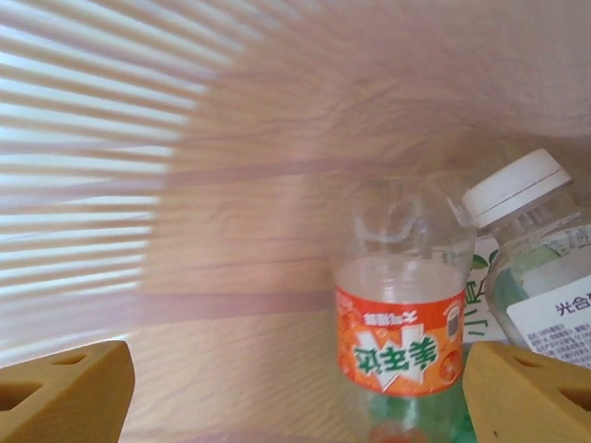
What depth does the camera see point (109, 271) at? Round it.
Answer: about 5 in
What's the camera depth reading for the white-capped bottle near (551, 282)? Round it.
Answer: about 6 in
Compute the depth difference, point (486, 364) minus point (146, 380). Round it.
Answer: about -3 in
